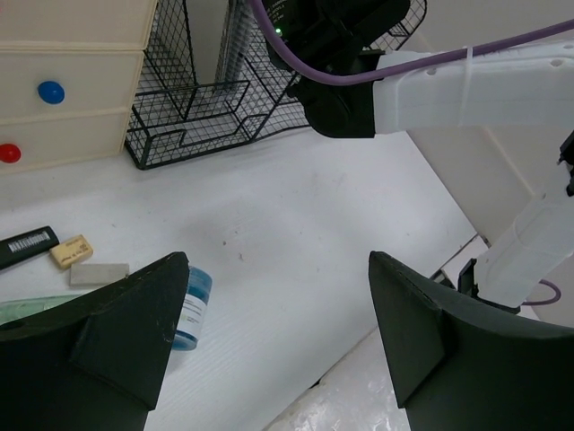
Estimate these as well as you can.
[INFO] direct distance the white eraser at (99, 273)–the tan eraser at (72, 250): 34 mm
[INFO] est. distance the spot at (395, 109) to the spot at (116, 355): 284 mm
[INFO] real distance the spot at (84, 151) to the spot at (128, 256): 131 mm
